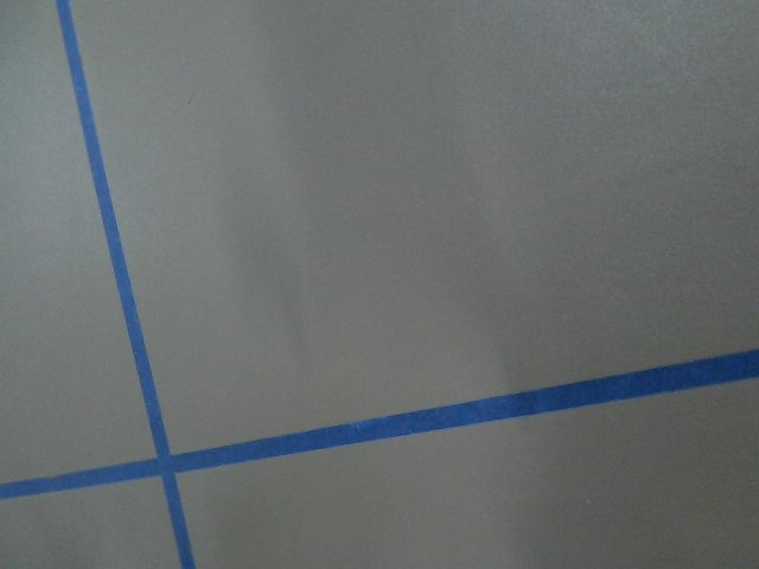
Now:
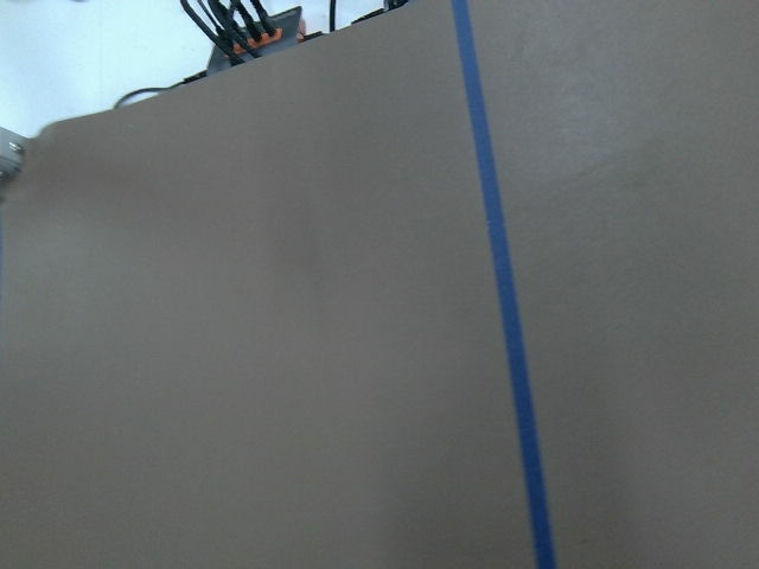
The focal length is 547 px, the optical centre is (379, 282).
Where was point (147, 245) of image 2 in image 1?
out of view
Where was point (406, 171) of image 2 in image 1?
out of view
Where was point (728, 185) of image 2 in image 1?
out of view
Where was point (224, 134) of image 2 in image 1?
out of view
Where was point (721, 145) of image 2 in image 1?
out of view
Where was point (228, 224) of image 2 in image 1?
out of view
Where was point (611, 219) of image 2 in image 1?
out of view
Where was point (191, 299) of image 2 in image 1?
out of view
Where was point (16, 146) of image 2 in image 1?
out of view
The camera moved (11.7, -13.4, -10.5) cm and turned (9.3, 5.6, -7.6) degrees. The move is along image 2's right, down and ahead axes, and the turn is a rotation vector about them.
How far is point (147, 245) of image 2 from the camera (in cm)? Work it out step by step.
Match in image 1: out of view, so can't triangulate
Depth: about 39.9 cm
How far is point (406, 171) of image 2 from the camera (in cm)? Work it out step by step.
Match in image 1: out of view, so can't triangulate
Depth: about 34.8 cm
